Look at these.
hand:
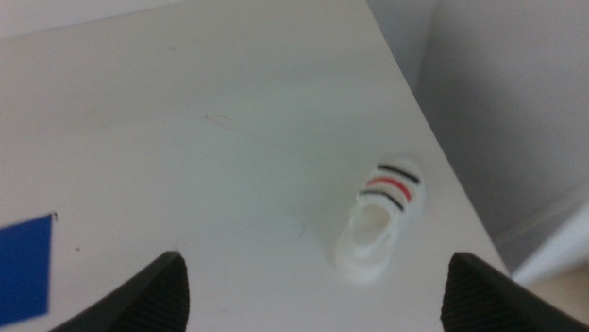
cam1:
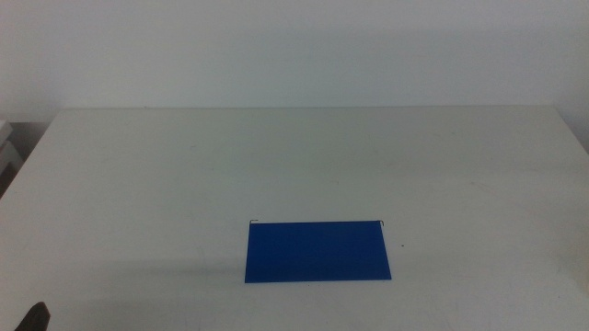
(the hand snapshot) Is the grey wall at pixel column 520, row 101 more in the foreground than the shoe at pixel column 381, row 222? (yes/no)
no
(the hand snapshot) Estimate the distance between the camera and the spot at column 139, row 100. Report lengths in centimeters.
about 52.2 cm
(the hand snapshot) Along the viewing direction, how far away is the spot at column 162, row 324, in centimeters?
about 9.7 cm
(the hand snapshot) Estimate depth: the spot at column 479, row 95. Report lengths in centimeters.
about 62.8 cm
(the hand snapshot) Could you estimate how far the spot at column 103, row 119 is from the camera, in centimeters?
about 51.3 cm
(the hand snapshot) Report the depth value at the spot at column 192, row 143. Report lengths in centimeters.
about 47.7 cm
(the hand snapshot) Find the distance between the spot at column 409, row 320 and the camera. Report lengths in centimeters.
about 35.4 cm
